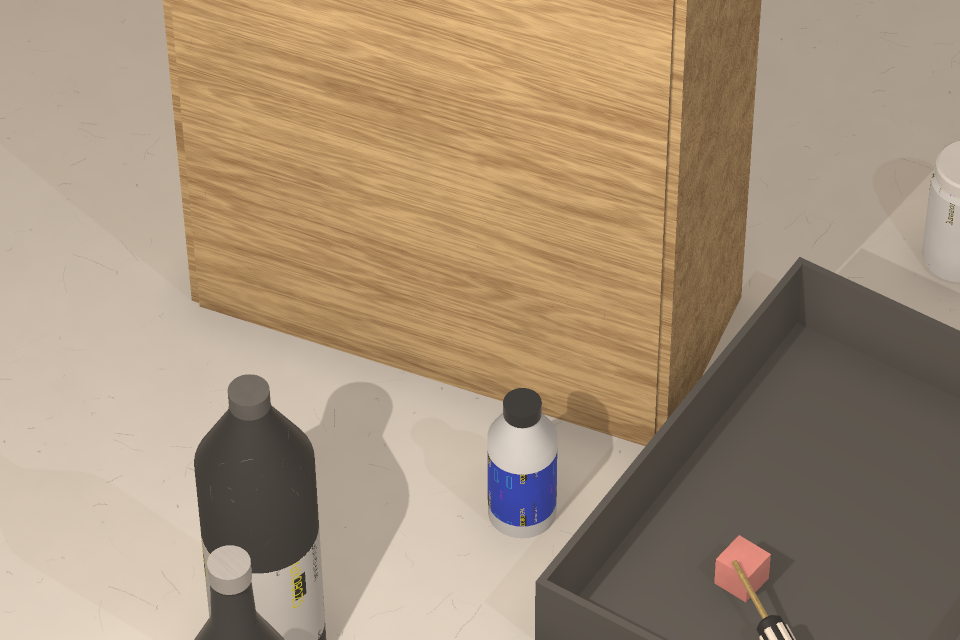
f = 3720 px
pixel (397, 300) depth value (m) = 3.0
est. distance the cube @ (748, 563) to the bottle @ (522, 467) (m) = 0.2
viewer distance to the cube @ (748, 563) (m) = 2.9
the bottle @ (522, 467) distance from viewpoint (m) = 2.9
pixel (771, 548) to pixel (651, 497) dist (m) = 0.1
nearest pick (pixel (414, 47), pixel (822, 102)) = pixel (414, 47)
